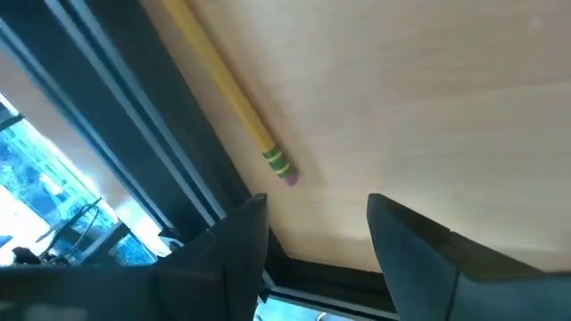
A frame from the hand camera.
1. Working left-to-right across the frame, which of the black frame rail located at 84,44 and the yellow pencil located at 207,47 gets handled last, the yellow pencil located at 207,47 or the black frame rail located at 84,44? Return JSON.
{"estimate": "the yellow pencil"}
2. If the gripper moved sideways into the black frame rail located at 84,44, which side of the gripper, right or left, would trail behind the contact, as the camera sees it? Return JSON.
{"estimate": "right"}
